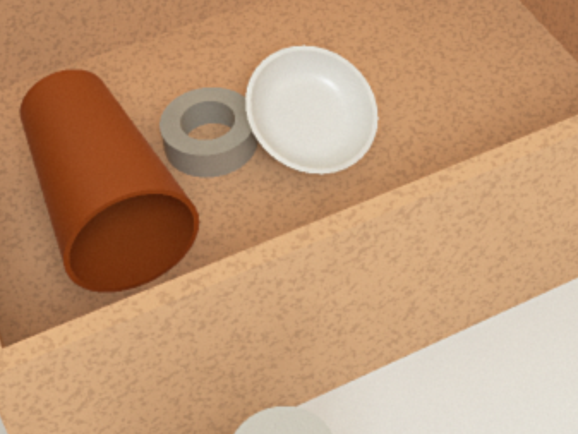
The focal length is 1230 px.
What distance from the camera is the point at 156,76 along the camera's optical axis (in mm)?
777

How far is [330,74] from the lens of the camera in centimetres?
73.5

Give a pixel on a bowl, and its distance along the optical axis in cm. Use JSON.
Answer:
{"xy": [311, 110], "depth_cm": 72.9}

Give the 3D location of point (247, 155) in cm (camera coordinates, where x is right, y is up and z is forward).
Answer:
(-2.4, 3.6, 72.2)

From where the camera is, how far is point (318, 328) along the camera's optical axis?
1.907ft

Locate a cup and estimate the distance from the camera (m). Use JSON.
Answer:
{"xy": [98, 174], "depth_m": 0.631}

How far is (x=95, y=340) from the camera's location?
51.4cm

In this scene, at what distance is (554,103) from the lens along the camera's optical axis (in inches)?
29.15

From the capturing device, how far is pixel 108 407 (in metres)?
0.551

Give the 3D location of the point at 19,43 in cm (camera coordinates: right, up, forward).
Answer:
(-16.3, 10.6, 76.0)

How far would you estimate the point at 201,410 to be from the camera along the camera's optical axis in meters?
0.586

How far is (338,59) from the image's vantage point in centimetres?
73.0
